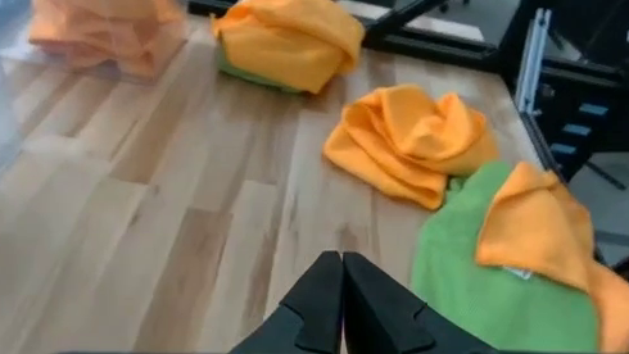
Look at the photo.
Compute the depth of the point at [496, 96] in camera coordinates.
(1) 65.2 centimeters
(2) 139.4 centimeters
1
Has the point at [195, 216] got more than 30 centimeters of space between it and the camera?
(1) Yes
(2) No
1
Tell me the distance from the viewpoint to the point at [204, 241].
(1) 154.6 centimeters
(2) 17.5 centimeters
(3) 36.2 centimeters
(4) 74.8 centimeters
3
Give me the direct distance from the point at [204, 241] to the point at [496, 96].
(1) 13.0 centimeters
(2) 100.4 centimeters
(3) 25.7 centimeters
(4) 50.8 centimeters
4
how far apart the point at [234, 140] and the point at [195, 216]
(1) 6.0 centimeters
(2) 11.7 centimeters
2
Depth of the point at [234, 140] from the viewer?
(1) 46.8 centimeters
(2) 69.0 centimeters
1
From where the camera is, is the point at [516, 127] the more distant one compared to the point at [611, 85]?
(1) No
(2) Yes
1
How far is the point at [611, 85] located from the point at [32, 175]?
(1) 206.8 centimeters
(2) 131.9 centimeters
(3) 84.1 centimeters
3
